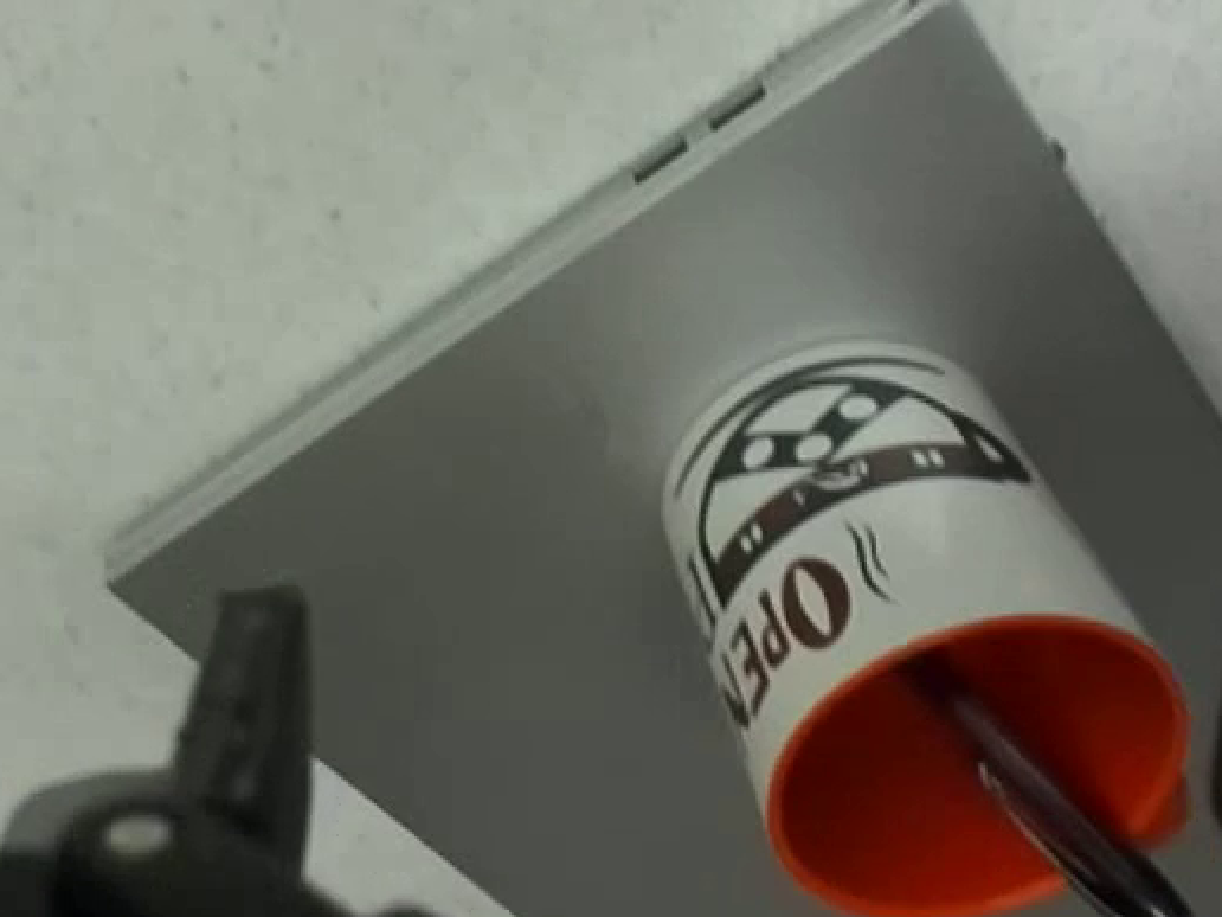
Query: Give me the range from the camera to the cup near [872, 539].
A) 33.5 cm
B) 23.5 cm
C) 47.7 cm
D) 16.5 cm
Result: A) 33.5 cm
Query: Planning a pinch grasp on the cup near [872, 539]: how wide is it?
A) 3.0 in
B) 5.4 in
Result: A) 3.0 in
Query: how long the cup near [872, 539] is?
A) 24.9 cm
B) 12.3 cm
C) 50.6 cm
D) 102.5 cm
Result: B) 12.3 cm
